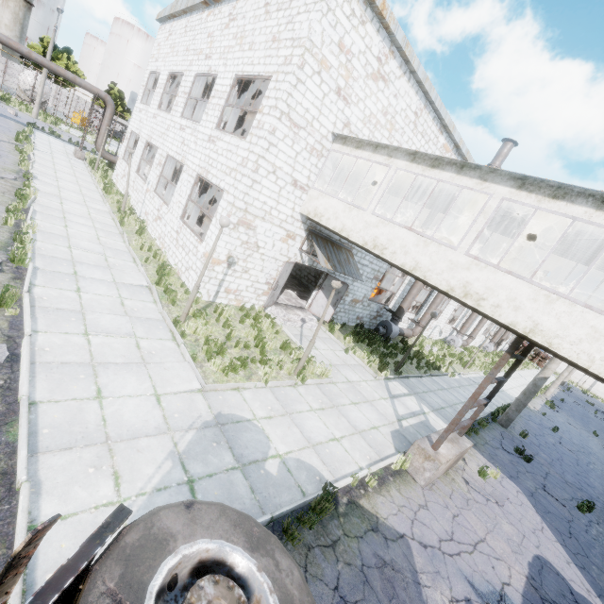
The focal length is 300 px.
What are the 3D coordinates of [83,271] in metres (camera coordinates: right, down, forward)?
(-6.58, -0.92, 9.10)

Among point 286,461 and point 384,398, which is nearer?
point 286,461

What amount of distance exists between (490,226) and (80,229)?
15.1m

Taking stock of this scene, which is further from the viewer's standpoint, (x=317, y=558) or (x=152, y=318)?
(x=152, y=318)

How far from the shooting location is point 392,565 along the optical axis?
17.4 feet

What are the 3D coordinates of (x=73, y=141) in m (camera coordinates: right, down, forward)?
(-22.98, -16.16, 30.33)

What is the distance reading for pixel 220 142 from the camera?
460 inches

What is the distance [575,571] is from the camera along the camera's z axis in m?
7.64

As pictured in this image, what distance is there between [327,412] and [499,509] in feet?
18.0

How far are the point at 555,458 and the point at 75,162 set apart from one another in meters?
34.6

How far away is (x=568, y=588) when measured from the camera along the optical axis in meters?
6.96

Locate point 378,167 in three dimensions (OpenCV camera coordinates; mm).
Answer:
(3353, -5862, 13164)

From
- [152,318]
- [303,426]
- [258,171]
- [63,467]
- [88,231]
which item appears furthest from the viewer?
[88,231]

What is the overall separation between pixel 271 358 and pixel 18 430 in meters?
6.15

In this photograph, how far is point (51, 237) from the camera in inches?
395

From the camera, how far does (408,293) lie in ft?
61.8

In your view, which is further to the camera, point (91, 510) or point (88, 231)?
point (88, 231)

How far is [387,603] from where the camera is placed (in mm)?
4684

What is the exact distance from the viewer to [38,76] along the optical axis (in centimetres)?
3812

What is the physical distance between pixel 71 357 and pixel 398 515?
7494 millimetres

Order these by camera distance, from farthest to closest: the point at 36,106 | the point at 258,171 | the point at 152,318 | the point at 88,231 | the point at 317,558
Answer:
the point at 36,106
the point at 88,231
the point at 258,171
the point at 152,318
the point at 317,558

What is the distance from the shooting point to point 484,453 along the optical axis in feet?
37.1

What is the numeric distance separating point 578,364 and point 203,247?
11057 mm
